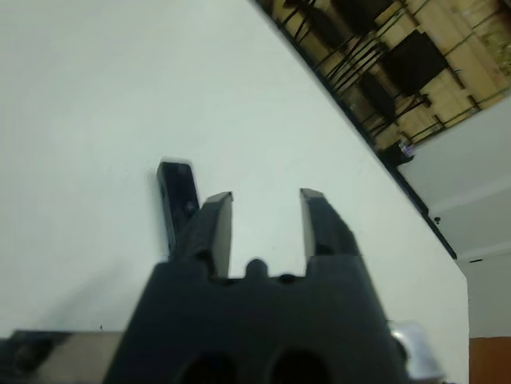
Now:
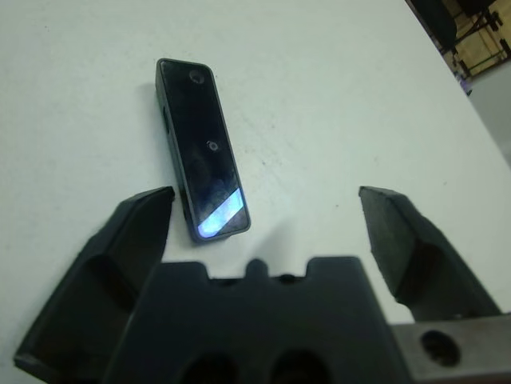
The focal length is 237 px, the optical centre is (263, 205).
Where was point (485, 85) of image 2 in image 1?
[424, 151]
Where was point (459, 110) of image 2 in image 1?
[368, 182]
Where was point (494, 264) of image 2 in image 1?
[401, 294]
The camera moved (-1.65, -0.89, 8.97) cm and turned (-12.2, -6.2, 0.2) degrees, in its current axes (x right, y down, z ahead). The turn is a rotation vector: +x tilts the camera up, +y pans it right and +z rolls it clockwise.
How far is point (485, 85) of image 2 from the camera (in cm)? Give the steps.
Match in image 1: (424, 151)
Lens distortion: too large to triangulate
Depth ~ 197.6 cm
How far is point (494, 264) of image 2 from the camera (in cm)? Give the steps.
Match in image 1: (401, 294)
Lens distortion: too large to triangulate
Depth ~ 26.7 cm
